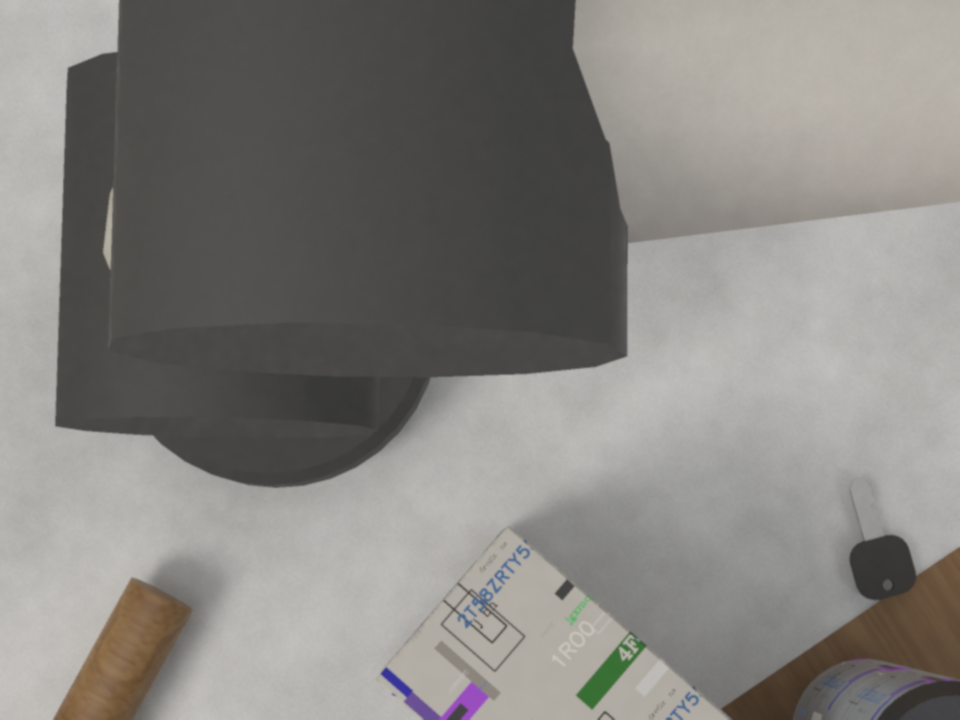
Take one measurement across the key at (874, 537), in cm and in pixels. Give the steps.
Actual span: about 4.4 cm
Opposite edges: (857, 478), (891, 596)
Span in pixels = sqrt((891 - 857)^2 + (596 - 478)^2) = 123 px
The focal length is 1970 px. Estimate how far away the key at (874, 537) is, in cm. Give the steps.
Distance from the camera = focal length * actual span / span in pixels = 1970 * 4.4 / 123 = 70.5 cm
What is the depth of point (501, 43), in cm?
30.4
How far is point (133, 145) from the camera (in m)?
0.317
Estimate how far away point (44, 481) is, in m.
0.714
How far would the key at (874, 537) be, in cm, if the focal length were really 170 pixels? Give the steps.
Distance from the camera = focal length * actual span / span in pixels = 170 * 4.4 / 123 = 6.1 cm
